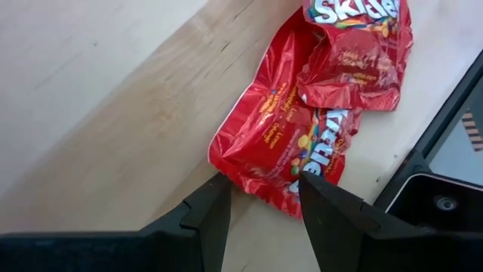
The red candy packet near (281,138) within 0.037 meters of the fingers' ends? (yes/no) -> Yes.
